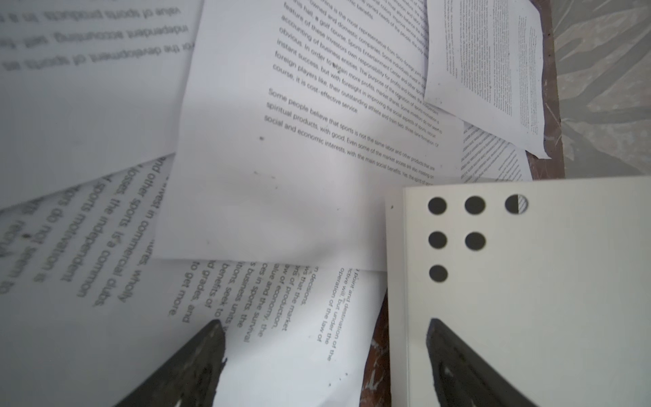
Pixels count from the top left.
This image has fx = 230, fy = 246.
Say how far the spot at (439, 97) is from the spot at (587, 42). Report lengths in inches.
17.8 inches

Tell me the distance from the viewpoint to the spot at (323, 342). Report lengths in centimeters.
12.3 centimeters

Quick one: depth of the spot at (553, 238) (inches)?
4.1 inches

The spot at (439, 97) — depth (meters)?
0.195 meters

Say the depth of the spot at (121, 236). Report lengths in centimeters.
8.1 centimeters

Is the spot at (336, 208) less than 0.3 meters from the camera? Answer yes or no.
yes

